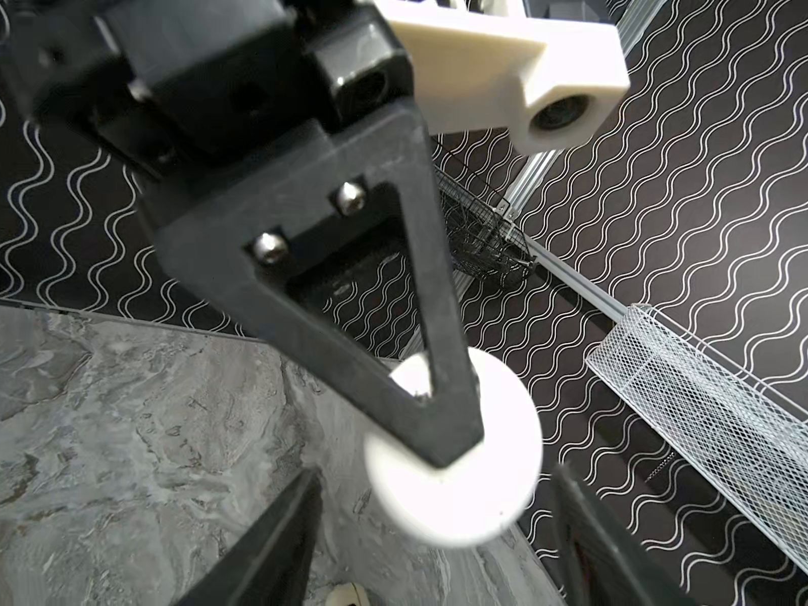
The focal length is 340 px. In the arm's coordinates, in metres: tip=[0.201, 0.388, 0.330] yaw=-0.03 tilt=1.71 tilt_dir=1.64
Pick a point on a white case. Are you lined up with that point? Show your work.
White case: at (497, 472)
Where the gripper would land if lowered straight down: (431, 487)
Error right in the image: about 0.009 m
Error up in the image: about -0.005 m (as if seen from straight overhead; perspective puts the point's pixel above the landing spot)
Image right, in the arm's axes = (cos(yaw), sin(yaw)) = (cos(-0.03), sin(-0.03)) = (1.000, -0.030)
Image up, in the arm's axes = (-sin(yaw), cos(yaw)) = (0.030, 1.000)
Move = error right * image right + error up * image up = 0.009 * (1.000, -0.030) + (-0.005) * (0.030, 1.000) = (0.009, -0.005) m
New position = tip + move = (0.201, 0.388) + (0.009, -0.005) = (0.210, 0.383) m
Distance to move = sqrt(0.009^2 + (-0.005)^2) = 0.010 m
Lined up (within 0.02 m)? 0.010 < 0.02, so yes
